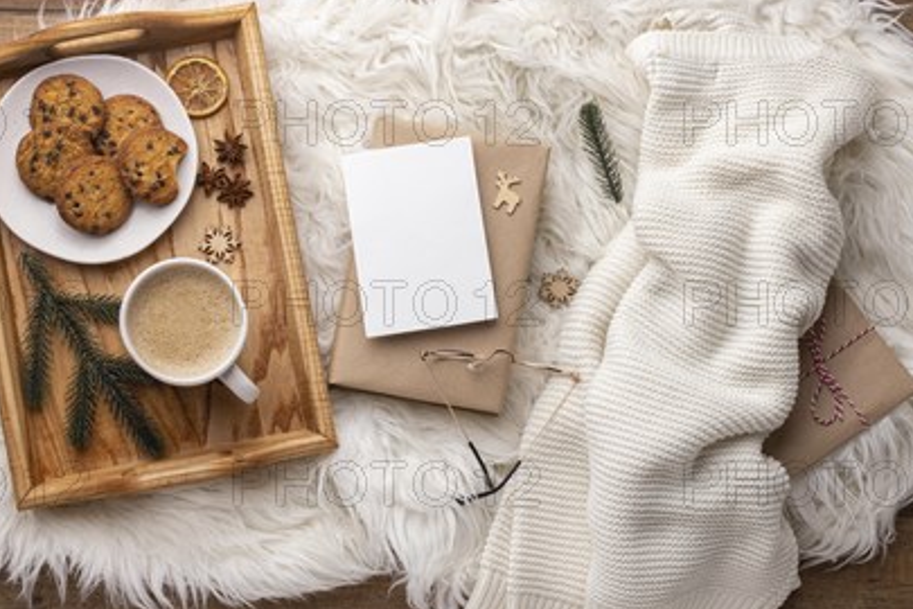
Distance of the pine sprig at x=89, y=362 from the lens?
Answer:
110.1 cm
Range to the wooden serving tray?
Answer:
112.8 cm
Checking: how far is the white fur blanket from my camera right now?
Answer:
115.3 cm
